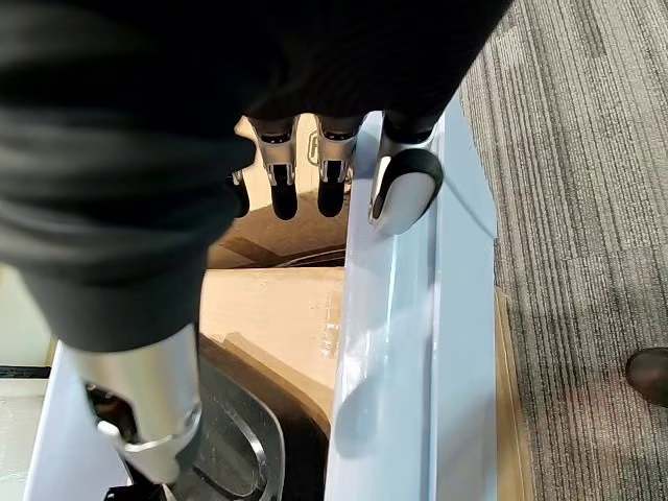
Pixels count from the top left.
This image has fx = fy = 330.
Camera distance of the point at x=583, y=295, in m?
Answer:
0.500 m
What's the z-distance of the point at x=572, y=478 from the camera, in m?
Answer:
0.458 m
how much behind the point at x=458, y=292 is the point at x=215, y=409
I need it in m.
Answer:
0.033 m
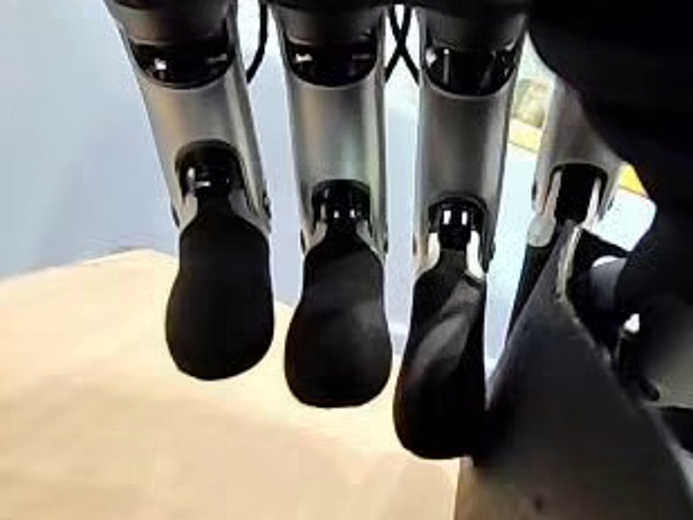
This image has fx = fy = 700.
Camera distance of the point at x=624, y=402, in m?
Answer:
0.067 m
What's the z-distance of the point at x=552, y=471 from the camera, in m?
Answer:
0.079 m
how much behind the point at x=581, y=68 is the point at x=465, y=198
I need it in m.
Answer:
0.074 m
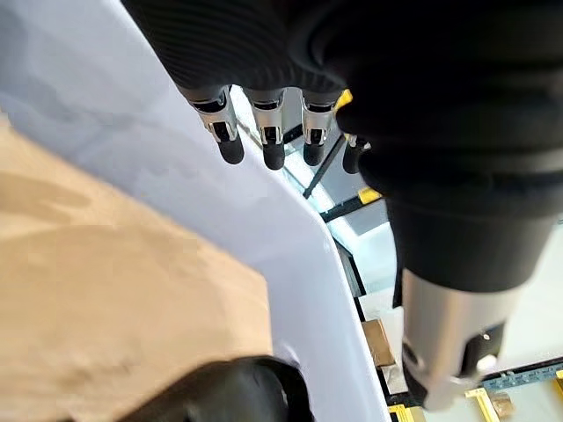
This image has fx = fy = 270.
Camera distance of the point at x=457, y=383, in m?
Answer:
0.072 m
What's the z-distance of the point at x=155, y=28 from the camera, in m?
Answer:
0.074 m
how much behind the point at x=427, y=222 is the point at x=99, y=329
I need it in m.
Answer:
0.101 m
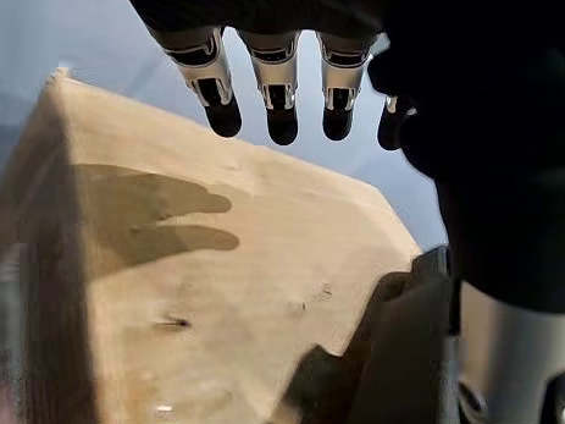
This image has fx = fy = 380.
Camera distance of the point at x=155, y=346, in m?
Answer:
0.106 m
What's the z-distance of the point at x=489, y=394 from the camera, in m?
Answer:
0.067 m
